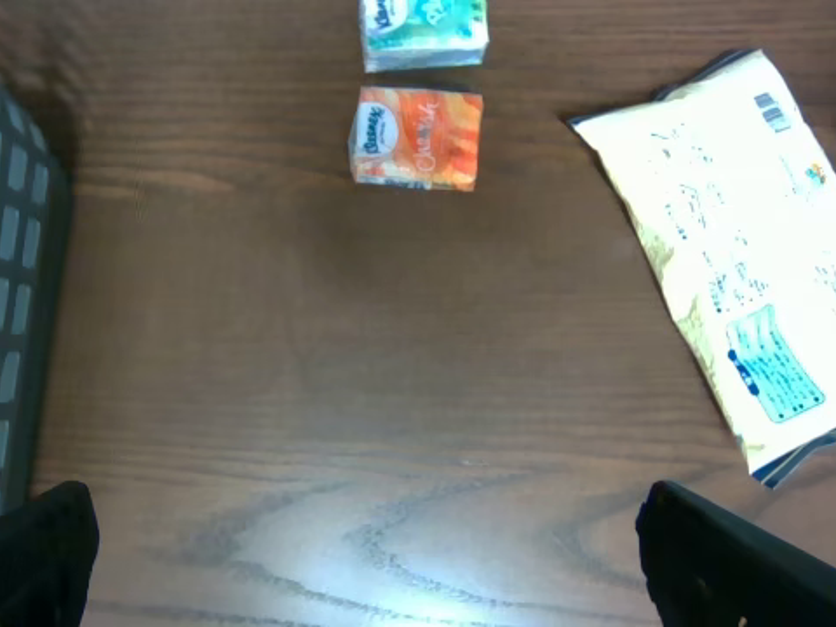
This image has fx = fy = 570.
Question: To avoid a collision with the small teal-green packet, should the gripper sidestep left or right?
A: right B: left
Answer: B: left

Question: In the camera image, which side of the hand is the orange pack on: right or left?
A: left B: right
Answer: B: right

Question: Considering only up and down in the image, which one takes the gripper toward the small teal-green packet?
A: up B: down
Answer: A: up

Question: If the gripper were moved 7.6 inches forward, would its fingertips pass beyond the small teal-green packet?
A: No B: Yes
Answer: A: No

